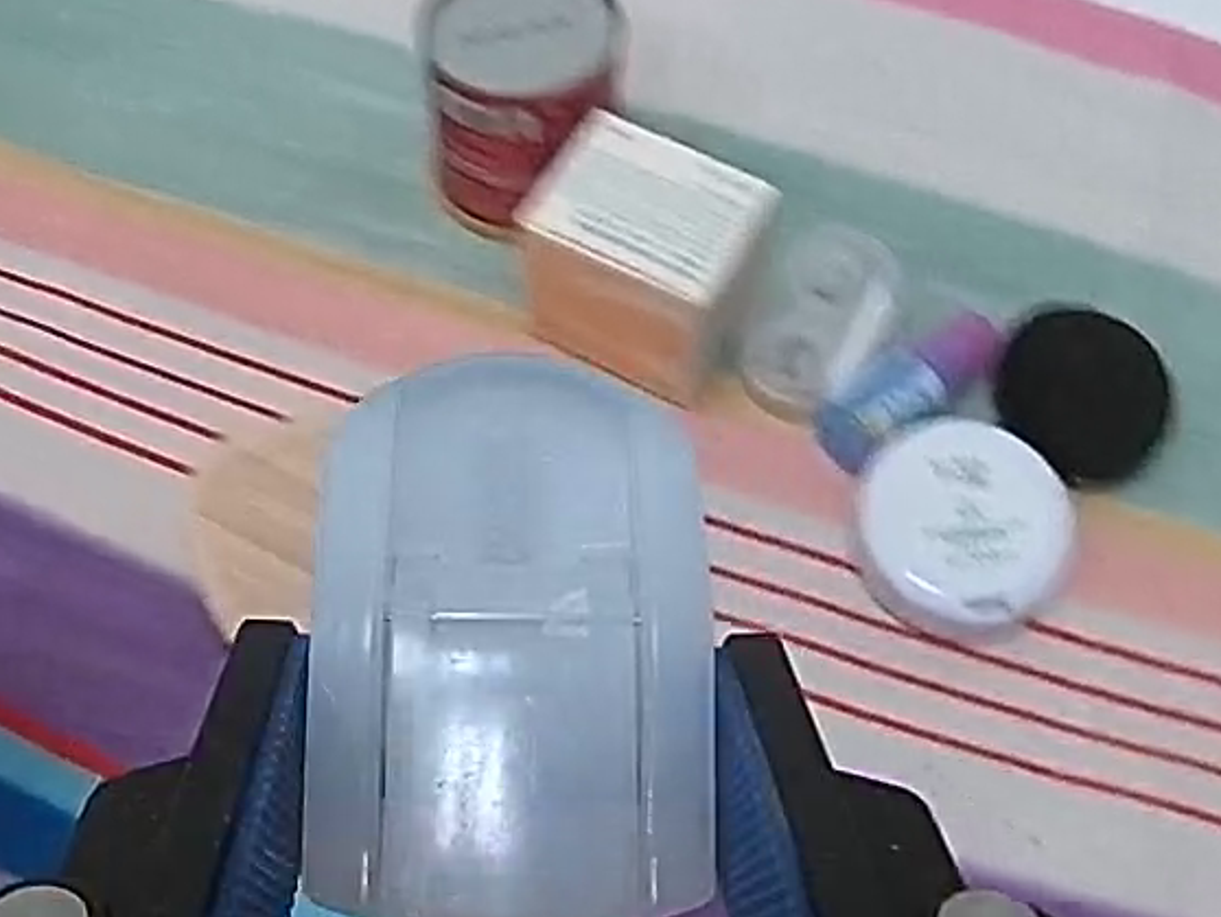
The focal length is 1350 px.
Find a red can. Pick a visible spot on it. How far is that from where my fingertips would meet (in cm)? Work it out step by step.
Where the fingertips would meet: at (504, 692), depth ~ 12.9 cm
Red can: at (515, 42), depth ~ 36.0 cm
Forward = object depth - fingertip depth = 36.0 - 12.9 = 23.1 cm
Right of the fingertips ~ 0.5 cm
Down from the fingertips ~ -11.2 cm
Total distance = sqrt(forward**2 + right**2 + down**2) = sqrt(23.1**2 + 0.5**2 + (-11.2)**2) = 25.7 cm
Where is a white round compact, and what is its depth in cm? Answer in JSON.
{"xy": [966, 515], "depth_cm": 32.0}
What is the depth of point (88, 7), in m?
0.462
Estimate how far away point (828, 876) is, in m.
0.080
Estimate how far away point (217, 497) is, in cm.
33.3
